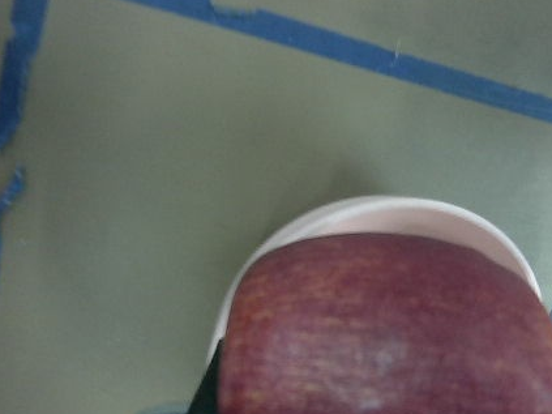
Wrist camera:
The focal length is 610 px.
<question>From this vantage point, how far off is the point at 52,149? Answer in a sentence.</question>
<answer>That's 21.9 centimeters.</answer>
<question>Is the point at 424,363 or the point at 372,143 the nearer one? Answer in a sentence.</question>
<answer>The point at 424,363 is the nearer one.</answer>
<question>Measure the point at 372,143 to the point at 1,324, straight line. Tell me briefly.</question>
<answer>Somewhere around 15.3 centimeters.</answer>
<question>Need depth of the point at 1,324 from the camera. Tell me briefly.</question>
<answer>About 23.2 centimeters.</answer>
